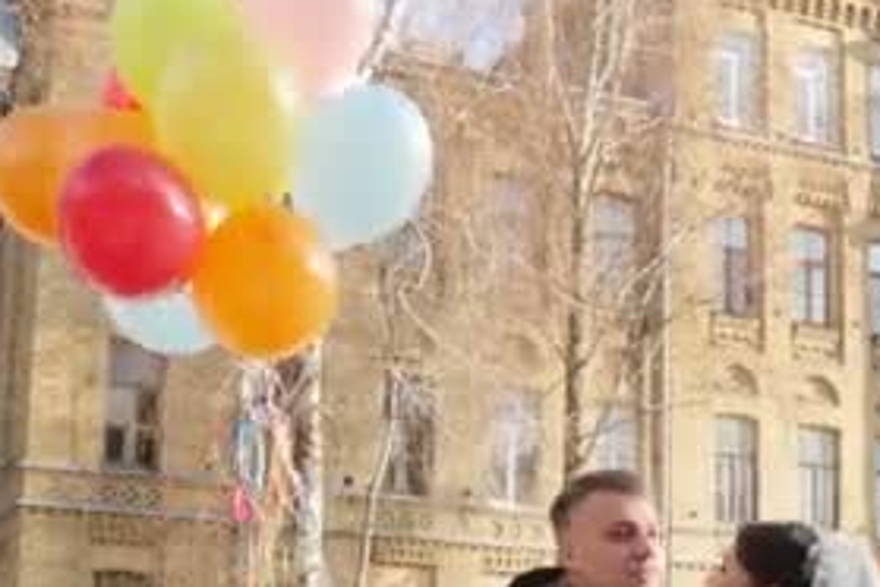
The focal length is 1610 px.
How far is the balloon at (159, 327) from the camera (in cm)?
548.4
